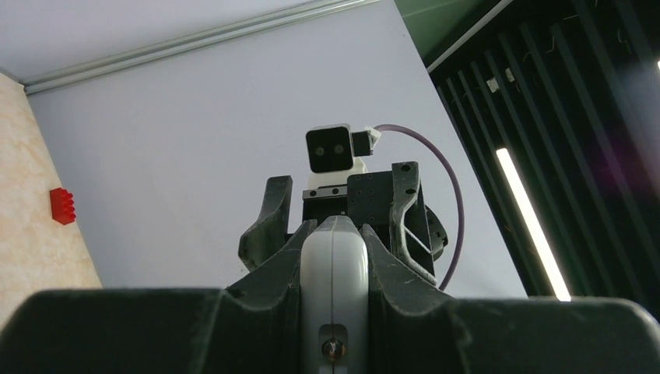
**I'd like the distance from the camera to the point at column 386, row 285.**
8.5cm

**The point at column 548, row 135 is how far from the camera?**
222.3cm

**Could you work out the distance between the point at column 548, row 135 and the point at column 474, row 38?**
81.8cm

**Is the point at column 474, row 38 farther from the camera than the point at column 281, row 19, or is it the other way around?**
the point at column 474, row 38

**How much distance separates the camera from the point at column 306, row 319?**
7.8cm

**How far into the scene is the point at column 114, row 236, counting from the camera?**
73.9cm

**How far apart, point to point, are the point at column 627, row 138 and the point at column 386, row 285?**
268.4cm

